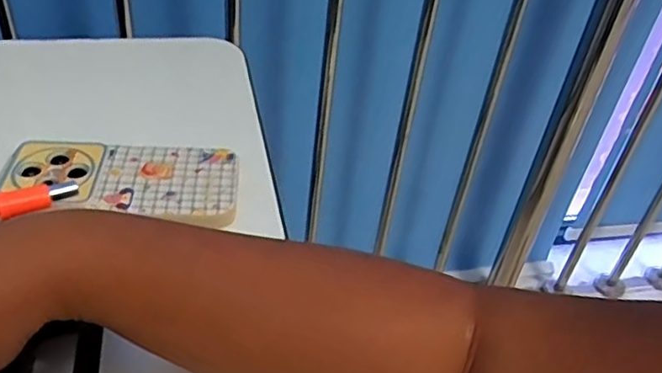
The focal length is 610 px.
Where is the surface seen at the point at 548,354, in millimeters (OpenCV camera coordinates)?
(96, 74, 269)

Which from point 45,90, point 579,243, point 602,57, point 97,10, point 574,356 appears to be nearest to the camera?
point 574,356

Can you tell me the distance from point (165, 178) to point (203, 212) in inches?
1.83

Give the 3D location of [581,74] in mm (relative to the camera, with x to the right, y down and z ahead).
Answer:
(424, -189, 1054)

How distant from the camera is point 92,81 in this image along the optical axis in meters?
0.632

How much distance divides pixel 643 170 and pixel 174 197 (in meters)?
1.062

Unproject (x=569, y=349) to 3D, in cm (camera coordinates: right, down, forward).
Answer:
(10.4, 7.1, 26.8)

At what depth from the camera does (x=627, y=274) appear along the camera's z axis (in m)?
1.360

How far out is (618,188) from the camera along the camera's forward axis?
121.9cm

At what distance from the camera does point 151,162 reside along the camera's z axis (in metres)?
0.434

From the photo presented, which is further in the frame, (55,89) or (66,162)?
(55,89)

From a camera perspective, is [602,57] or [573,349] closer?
[573,349]

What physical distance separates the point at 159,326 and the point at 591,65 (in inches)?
37.69

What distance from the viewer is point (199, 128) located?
0.657 meters

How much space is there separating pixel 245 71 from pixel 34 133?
0.854 feet

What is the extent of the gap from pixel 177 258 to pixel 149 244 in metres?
0.013

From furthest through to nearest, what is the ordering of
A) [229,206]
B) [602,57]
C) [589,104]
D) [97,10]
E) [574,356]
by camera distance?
[589,104] → [602,57] → [97,10] → [229,206] → [574,356]

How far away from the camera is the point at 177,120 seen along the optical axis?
2.149 feet

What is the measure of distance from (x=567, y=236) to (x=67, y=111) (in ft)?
3.498

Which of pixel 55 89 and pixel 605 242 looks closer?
pixel 55 89

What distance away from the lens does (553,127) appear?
1.155m

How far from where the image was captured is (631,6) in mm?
910

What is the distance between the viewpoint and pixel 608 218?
1291 mm
